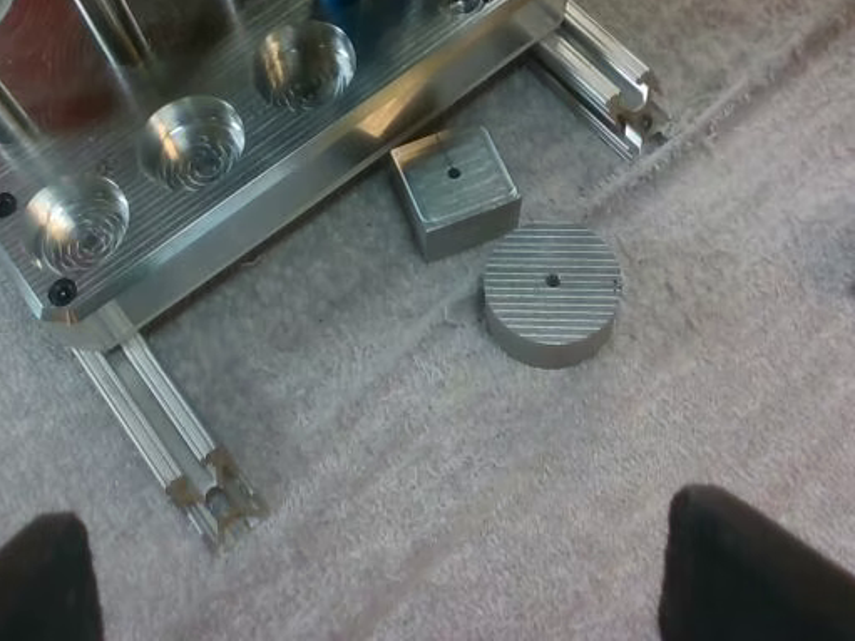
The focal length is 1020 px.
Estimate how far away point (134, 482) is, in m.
0.390
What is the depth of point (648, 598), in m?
0.349
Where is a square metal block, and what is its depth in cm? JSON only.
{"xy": [455, 184], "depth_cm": 39.2}
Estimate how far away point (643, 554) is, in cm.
35.5
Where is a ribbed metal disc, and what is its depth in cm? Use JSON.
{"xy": [551, 280], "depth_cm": 37.3}
